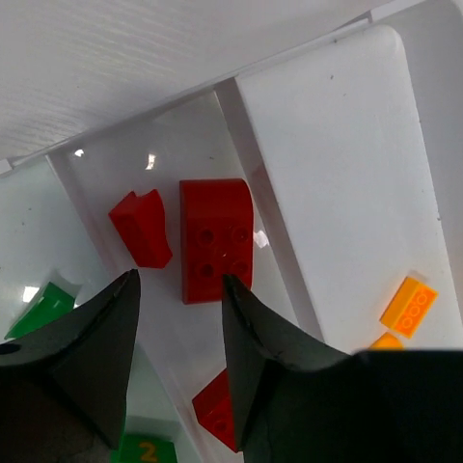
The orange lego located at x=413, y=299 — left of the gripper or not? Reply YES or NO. NO.
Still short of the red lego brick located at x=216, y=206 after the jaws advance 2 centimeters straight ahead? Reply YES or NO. YES.
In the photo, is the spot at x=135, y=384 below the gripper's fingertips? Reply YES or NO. YES.
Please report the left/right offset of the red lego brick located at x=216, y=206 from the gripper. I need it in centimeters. 1.6 centimeters right.
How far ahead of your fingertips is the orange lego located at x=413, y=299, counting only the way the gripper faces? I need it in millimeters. 30 millimeters.
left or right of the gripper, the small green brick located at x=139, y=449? Left.
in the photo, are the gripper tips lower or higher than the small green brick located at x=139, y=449 Higher.
